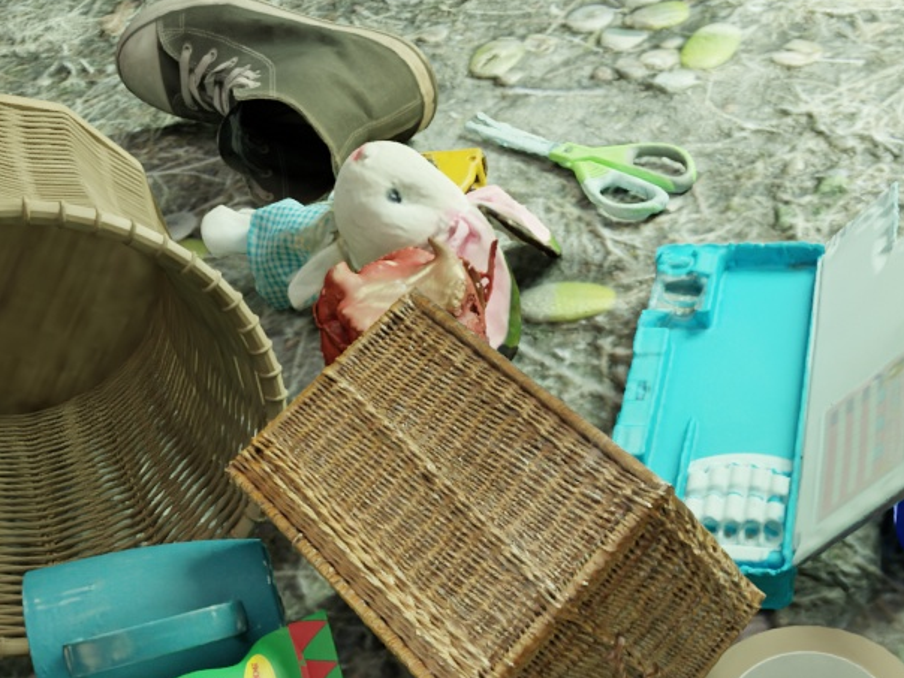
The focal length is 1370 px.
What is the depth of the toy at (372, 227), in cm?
77.2
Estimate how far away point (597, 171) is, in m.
0.84
